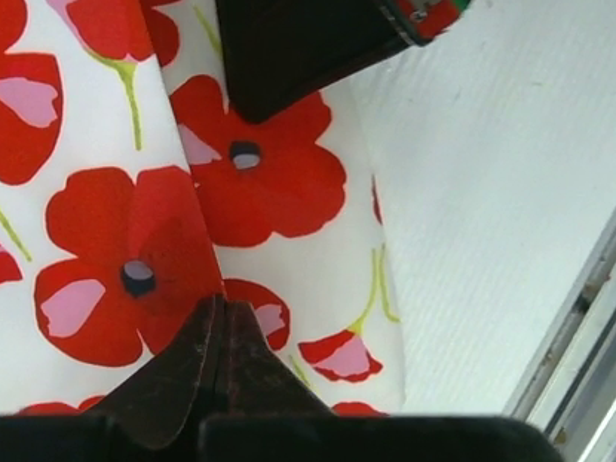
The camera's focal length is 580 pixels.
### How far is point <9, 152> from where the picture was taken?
Around 16.0 centimetres

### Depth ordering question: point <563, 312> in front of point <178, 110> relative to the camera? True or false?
False

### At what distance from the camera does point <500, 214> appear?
Around 21.4 centimetres

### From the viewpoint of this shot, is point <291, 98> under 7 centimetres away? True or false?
False

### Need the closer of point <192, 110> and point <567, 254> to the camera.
Point <192, 110>

